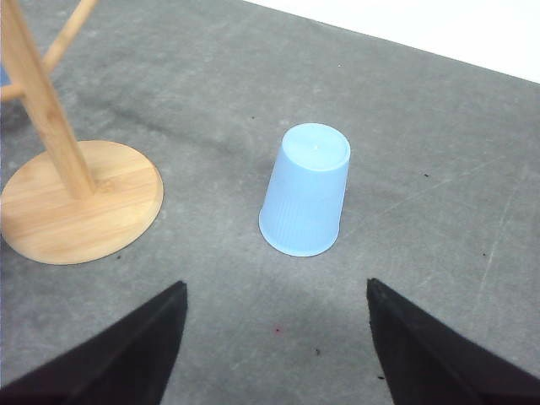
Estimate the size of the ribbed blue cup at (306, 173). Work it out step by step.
Real span ≈ 12.6 cm
Edge pixels: (294, 255), (314, 123)
Apparent span = √((314 - 294)² + (255 - 123)²) = 134 px
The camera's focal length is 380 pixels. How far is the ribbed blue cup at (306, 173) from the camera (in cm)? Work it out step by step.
Distance from the camera = focal length · real span / apparent span = 380 · 12.6 / 134 = 35.7 cm
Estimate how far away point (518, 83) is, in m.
0.612
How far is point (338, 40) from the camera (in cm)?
64.3
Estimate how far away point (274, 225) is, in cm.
36.1
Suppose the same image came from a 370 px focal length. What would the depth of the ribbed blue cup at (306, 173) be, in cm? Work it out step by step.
Distance from the camera = focal length · real span / apparent span = 370 · 12.6 / 134 = 34.8 cm
